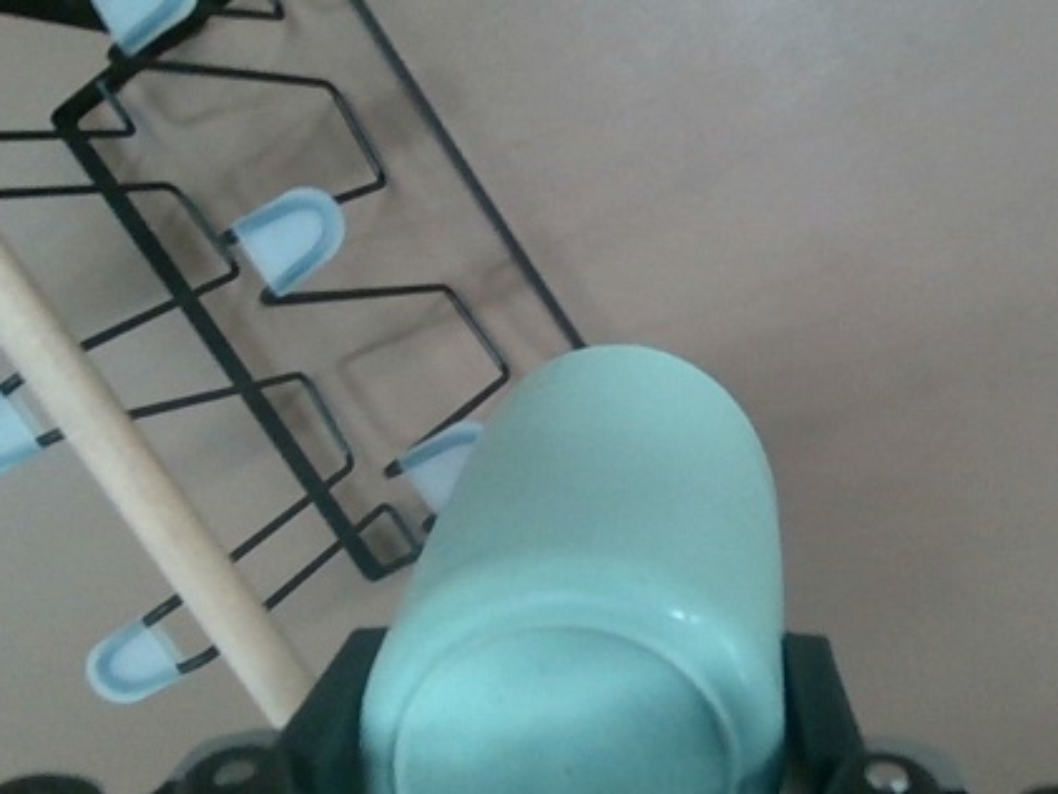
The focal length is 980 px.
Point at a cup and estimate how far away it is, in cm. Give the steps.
Location: (581, 684)
Endpoints: (388, 634), (782, 634)
Apparent size = 782 − 388 = 394 px
Real size ≈ 5.2 cm
Depth = focal length × real size / apparent size = 980 × 5.2 / 394 = 12.9 cm
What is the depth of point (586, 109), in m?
0.372
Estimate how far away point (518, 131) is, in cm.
37.6
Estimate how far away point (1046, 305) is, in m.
0.368
